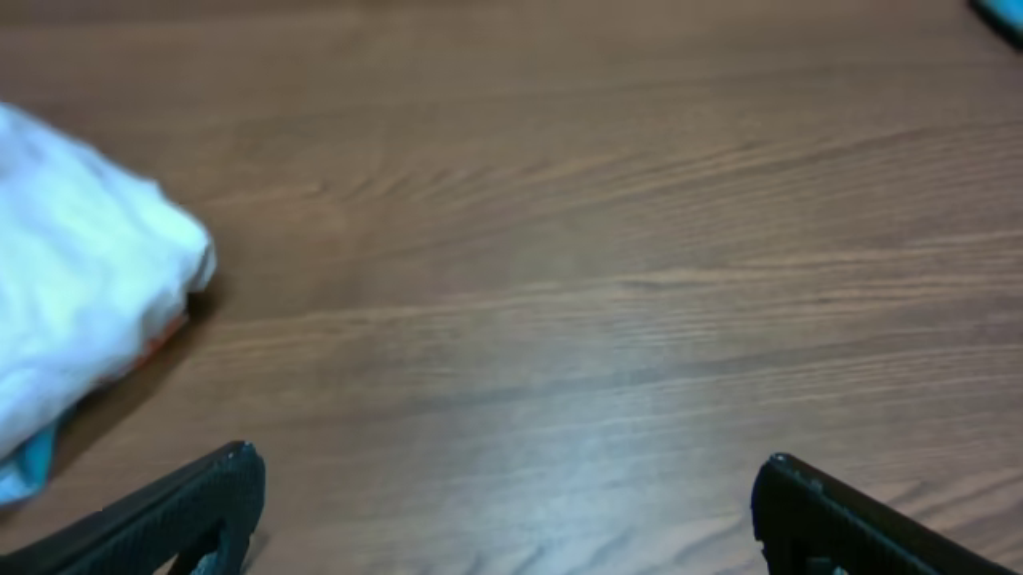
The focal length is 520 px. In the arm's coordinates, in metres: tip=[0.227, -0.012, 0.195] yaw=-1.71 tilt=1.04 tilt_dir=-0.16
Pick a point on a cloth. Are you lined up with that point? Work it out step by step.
Cloth: pixel (107, 256)
Where the gripper would land if lowered vertically: (498, 572)
Error right in the picture ≈ -0.209 m
Error up in the picture ≈ 0.137 m
Picture right, in the arm's axes = (cos(yaw), sin(yaw)) = (cos(-1.71), sin(-1.71)) = (-0.139, -0.990)
Picture up, in the arm's axes = (-sin(yaw), cos(yaw)) = (0.990, -0.139)
Move = error right × picture right + error up × picture up = -0.209 × (-0.139, -0.990) + 0.137 × (0.990, -0.139) = (0.165, 0.188) m
New position = tip + move = (0.227, -0.012) + (0.165, 0.188) = (0.392, 0.176) m
Length of the move = √(0.165² + 0.188²) = 0.250 m
Lined up (within 0.02 m)? 0.250 ≥ 0.02, so no
